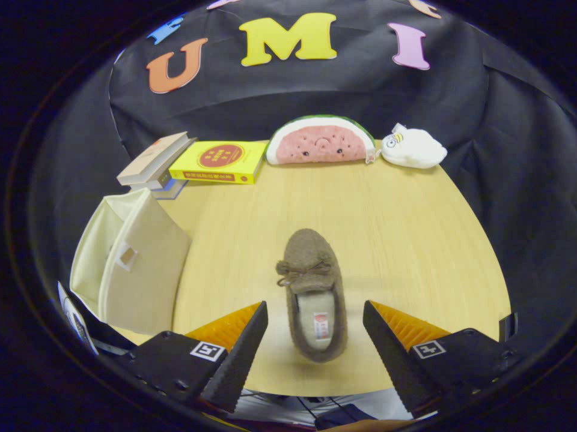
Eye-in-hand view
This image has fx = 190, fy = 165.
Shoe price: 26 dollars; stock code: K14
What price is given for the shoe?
The shoe's price is given as 26 dollars.
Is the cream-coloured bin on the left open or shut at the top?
It is open at the top.
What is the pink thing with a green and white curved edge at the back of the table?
It is a plush toy shaped like a slice of watermelon.
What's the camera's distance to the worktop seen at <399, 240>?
Approximately 33.0 cm
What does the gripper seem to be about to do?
It seems to be getting ready to pick up or move the brown shoe.
